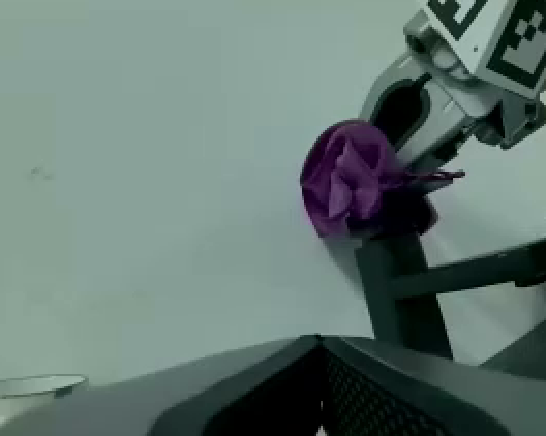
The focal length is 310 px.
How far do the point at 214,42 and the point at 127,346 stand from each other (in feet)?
1.027

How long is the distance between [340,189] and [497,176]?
329 mm

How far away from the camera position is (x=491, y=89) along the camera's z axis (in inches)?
6.58

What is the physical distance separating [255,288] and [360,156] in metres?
0.135

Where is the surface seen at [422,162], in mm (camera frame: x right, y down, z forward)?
(112, -41, 213)

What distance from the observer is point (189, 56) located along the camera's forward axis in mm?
310

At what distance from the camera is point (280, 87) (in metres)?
0.328

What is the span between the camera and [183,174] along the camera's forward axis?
0.884 feet

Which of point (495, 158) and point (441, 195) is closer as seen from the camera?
point (441, 195)

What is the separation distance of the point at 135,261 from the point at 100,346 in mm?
68

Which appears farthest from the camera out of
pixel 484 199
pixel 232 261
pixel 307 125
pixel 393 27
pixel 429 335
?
pixel 393 27

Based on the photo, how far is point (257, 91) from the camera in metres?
0.318

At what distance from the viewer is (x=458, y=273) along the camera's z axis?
0.154 metres

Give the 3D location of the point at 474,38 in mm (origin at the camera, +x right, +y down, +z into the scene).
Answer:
(114, -103, 138)

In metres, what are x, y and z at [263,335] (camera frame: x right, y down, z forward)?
(-0.009, 0.094, 0.246)

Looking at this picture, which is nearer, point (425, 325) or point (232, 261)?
point (425, 325)

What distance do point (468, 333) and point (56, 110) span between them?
46.7 cm

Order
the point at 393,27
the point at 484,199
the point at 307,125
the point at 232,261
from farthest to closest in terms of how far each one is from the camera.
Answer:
the point at 393,27, the point at 484,199, the point at 307,125, the point at 232,261

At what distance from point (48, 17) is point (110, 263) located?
0.951 feet

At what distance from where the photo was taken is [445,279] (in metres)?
0.164

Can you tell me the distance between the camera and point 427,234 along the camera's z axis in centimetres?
31.8

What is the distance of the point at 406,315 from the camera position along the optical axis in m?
0.204

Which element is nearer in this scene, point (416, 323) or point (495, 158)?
point (416, 323)
